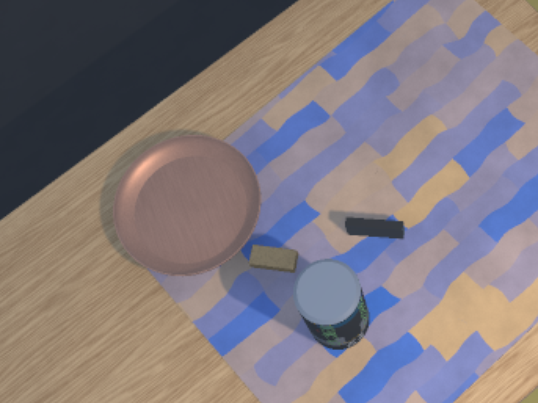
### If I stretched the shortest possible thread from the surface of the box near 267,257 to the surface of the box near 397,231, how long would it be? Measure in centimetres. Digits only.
5.8

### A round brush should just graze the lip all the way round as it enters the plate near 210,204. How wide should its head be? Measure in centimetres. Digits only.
16.5

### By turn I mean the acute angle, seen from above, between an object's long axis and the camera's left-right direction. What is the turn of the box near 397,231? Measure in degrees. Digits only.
8

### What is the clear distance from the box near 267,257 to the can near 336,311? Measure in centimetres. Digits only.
4.0

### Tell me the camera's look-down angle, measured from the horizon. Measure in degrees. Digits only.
68

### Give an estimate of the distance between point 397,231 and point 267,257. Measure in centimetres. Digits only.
14.6

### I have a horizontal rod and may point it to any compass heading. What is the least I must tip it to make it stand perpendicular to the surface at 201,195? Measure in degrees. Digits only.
90

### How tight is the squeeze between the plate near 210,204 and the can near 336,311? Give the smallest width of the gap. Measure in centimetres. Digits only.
9.8

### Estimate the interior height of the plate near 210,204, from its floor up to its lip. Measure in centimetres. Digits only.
1.7

